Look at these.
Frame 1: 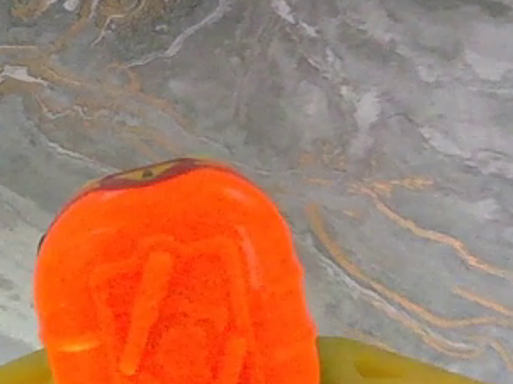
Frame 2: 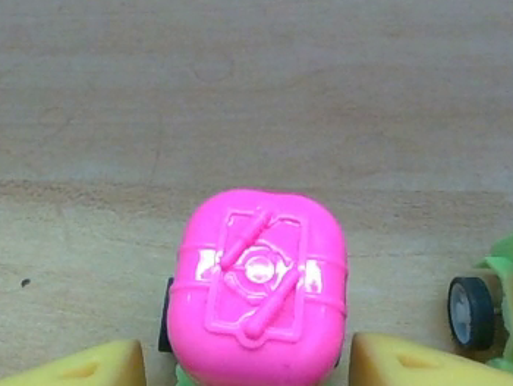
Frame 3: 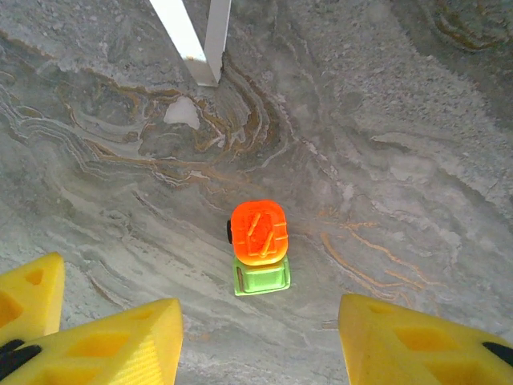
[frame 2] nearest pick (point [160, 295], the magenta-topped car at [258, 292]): The magenta-topped car at [258, 292].
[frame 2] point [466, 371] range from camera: 7.8 cm.
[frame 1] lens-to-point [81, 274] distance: 6.3 cm.
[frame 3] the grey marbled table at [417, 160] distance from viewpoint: 17.3 cm.
